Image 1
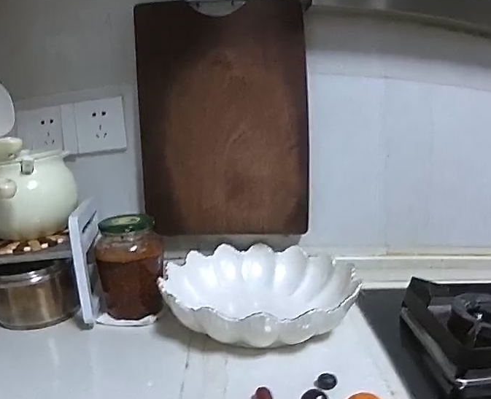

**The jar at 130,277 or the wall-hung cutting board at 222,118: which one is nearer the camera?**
jar

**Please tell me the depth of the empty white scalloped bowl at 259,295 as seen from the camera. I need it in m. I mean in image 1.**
0.705

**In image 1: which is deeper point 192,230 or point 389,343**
point 192,230

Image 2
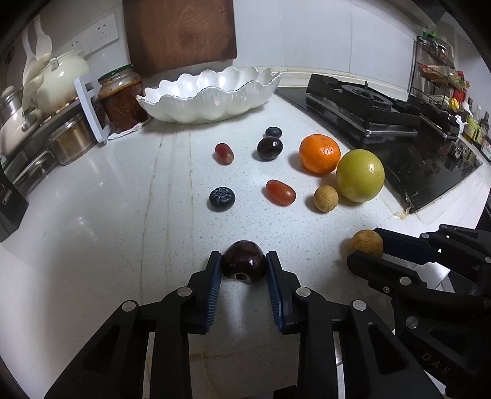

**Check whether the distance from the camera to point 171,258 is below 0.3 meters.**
yes

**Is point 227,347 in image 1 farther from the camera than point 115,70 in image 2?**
yes

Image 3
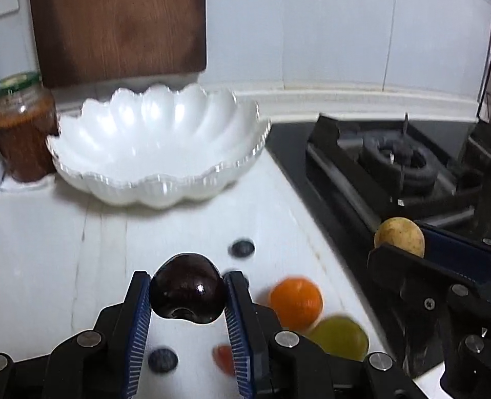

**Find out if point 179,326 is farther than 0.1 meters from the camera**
yes

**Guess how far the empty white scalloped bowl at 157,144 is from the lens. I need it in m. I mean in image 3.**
0.456

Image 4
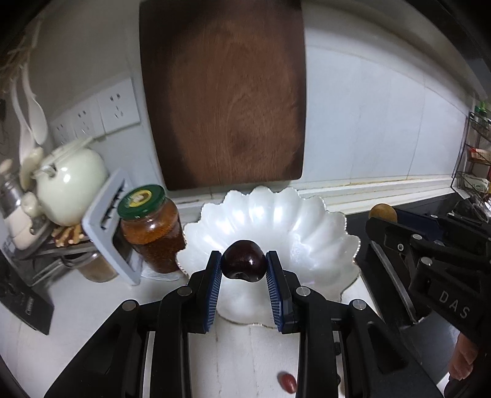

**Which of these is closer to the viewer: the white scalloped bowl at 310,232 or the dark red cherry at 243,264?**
dark red cherry

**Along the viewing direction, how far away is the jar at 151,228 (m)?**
0.250

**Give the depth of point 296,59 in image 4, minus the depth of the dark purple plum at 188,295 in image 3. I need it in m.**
0.117

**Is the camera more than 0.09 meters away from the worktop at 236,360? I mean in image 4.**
yes

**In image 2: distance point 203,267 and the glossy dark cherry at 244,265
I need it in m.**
0.039

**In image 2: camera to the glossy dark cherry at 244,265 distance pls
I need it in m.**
0.107

